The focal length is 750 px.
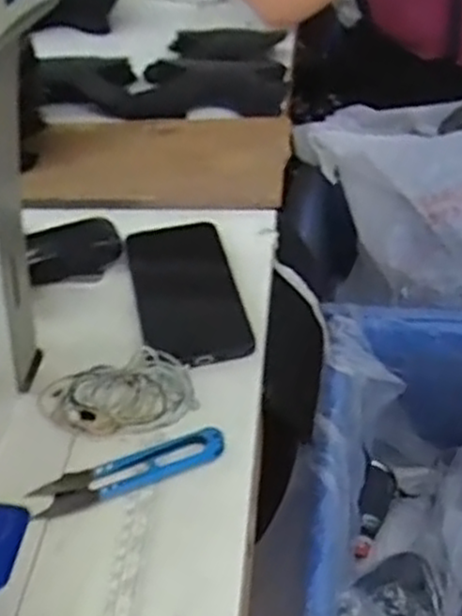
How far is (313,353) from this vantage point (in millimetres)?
577

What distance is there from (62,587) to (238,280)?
0.269 metres

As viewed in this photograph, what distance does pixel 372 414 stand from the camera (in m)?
0.847

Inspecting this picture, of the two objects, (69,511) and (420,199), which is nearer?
(69,511)

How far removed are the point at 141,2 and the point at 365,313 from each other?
2.164 feet

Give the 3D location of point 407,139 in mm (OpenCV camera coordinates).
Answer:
(226, -217, 948)

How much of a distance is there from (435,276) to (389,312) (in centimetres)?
7.5

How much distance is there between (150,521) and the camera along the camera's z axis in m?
0.426

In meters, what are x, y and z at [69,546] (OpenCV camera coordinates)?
(-0.089, 0.132, 0.419)

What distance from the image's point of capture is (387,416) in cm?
88.5

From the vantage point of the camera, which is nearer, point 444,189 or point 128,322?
point 128,322

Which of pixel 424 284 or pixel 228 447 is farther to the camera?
pixel 424 284

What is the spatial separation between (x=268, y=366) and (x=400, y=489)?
0.494 meters

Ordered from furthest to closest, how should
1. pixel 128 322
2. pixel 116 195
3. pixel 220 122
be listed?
1. pixel 220 122
2. pixel 116 195
3. pixel 128 322

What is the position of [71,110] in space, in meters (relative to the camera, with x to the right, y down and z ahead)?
(-0.172, -0.216, 0.840)

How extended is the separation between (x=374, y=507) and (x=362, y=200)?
0.381 metres

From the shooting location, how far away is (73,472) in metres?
0.460

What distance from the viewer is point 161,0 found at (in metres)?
1.204

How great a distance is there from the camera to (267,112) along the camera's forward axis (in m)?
0.812

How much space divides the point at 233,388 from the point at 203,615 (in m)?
0.156

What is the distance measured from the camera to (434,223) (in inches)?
33.81

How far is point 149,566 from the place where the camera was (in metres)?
0.406

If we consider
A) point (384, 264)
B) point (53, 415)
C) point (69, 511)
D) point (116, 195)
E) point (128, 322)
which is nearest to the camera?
point (69, 511)
